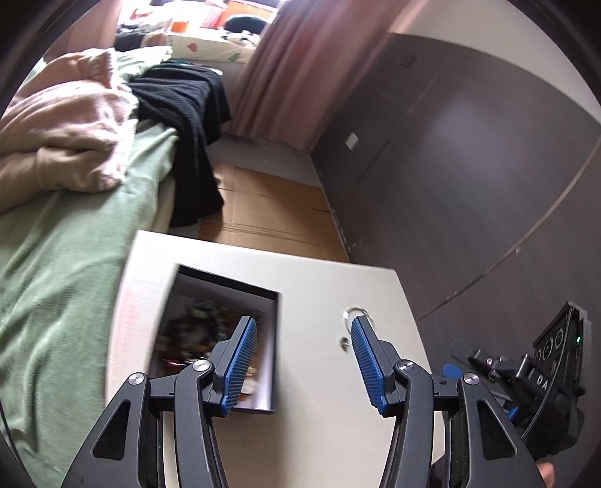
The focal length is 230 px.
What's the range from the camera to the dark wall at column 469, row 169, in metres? ~0.566 metres.
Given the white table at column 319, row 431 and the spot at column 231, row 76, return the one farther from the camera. The spot at column 231, row 76.
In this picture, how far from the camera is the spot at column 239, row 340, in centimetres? ~9.4 centimetres.
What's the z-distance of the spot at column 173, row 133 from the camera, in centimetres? ~41.4 centimetres.
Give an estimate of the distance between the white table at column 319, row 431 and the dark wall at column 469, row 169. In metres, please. ~0.802 metres.
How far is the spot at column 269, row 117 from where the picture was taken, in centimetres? ~127.4 centimetres.
